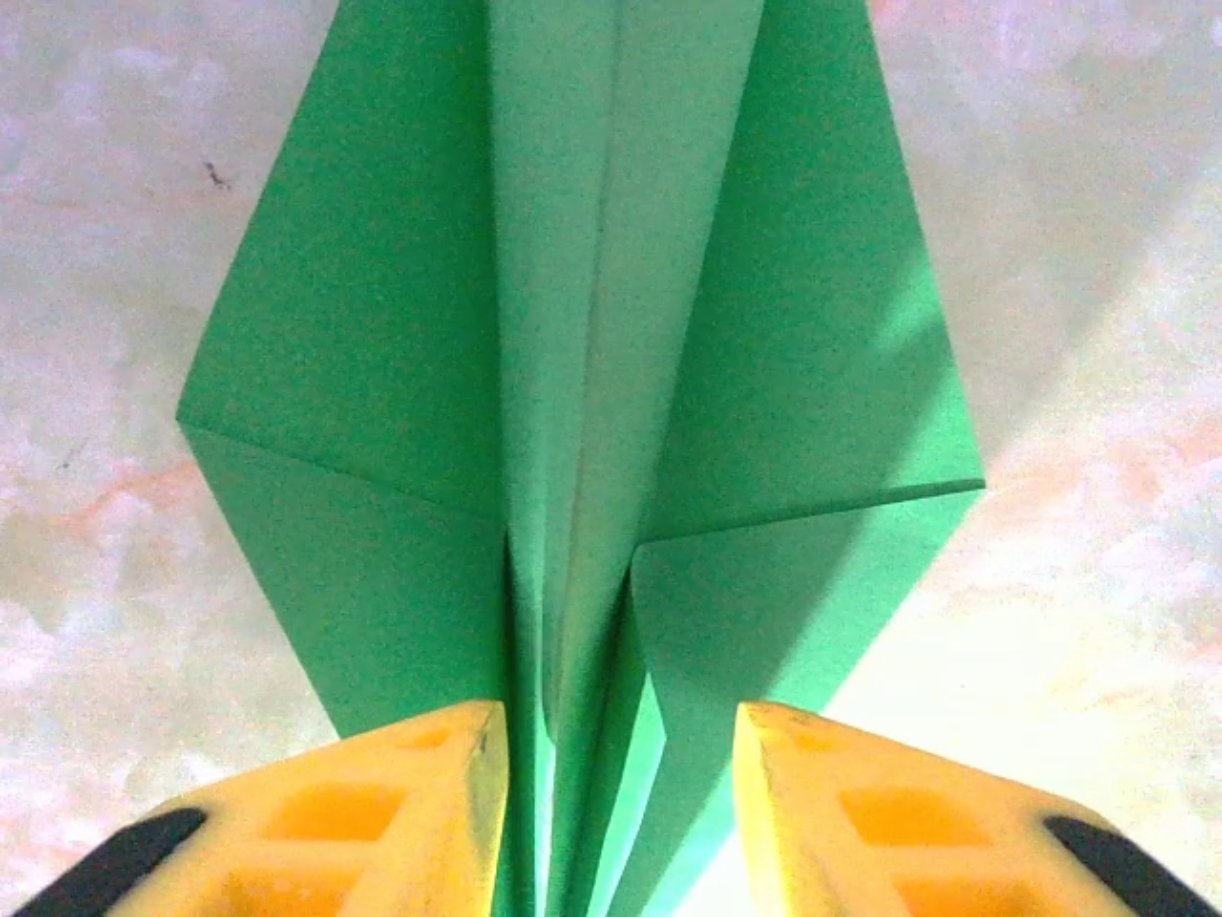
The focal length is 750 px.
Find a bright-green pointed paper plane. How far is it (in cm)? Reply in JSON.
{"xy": [575, 415], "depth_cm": 9.0}
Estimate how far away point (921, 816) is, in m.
0.071
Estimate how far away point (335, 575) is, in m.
0.101
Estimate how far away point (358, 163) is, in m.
0.105
